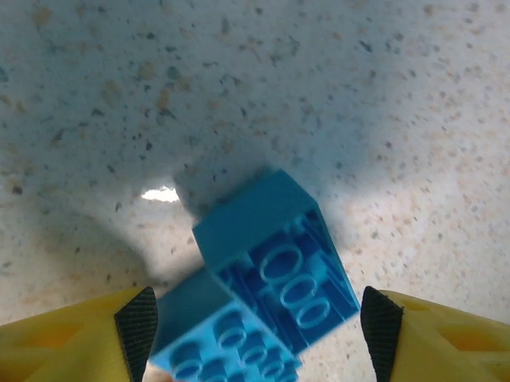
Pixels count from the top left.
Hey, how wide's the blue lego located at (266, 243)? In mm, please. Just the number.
30

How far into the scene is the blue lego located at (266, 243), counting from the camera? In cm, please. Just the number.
8.3

